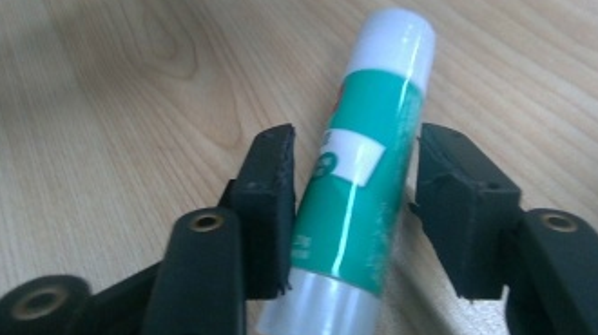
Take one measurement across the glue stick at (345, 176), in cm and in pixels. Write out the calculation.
Actual size ≈ 1.9 cm
Opposite edges: (316, 166), (400, 195)
Size in the image = √((400 − 316)² + (195 − 166)²) = 89 px
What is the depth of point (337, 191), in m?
0.085
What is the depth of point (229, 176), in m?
0.122
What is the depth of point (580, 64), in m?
0.137
